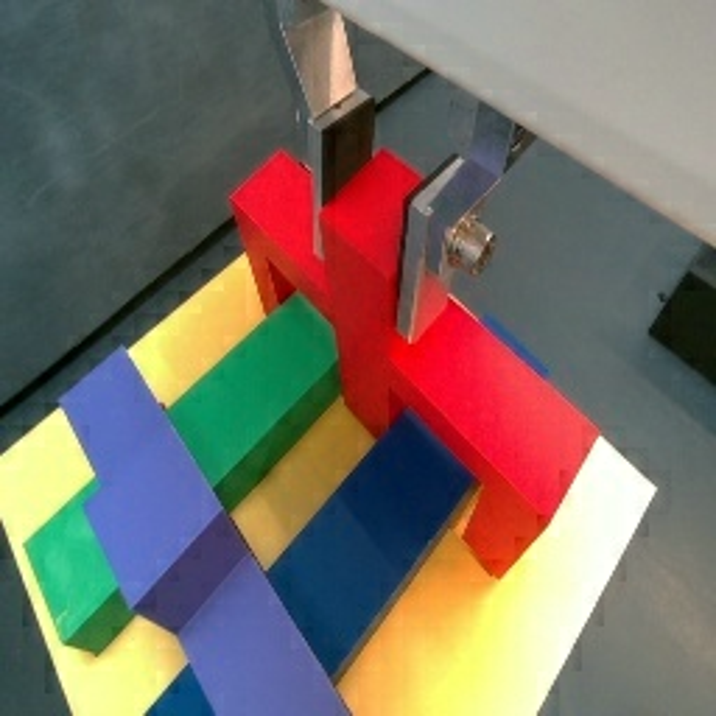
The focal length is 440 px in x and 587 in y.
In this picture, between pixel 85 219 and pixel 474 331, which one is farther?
pixel 85 219

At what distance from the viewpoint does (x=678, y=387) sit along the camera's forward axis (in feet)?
0.935

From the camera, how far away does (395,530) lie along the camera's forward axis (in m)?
0.169

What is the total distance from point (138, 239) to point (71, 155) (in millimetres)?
57

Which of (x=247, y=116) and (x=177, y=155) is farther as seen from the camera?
(x=247, y=116)

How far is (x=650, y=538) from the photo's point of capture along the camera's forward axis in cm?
24.4

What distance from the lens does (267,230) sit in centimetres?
18.2

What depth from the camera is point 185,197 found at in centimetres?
33.4

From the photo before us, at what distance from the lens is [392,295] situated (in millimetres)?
132

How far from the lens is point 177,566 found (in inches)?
4.81

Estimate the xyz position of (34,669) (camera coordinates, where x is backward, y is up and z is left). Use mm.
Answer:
(-225, -120, 163)

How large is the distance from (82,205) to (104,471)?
0.646ft

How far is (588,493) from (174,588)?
0.585ft

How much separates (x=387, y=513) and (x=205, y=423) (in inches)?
3.30

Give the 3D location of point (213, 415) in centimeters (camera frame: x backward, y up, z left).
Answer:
(-19.3, -1.8, 6.0)

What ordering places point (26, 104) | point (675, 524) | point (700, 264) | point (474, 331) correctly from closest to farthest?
1. point (474, 331)
2. point (675, 524)
3. point (26, 104)
4. point (700, 264)

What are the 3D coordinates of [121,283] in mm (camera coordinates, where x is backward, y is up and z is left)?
(-315, 42, 165)

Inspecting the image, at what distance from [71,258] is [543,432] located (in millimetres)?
307

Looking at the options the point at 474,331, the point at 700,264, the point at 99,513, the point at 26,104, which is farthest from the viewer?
the point at 700,264

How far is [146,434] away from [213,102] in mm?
242

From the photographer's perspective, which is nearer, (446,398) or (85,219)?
(446,398)

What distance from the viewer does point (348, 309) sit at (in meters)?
0.156

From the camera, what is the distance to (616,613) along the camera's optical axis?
8.99 inches
